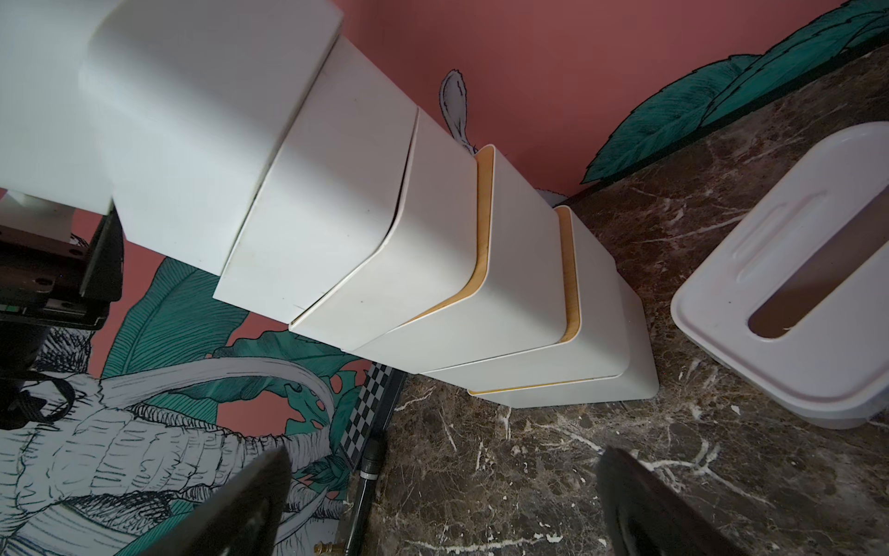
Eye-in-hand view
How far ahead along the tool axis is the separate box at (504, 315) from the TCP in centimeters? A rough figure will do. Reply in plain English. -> About 12 centimetres.
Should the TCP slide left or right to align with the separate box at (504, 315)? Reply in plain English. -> Right, judging by the image.
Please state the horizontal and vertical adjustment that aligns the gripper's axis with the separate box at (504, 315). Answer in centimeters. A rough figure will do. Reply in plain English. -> Go 4 centimetres right and 2 centimetres down.
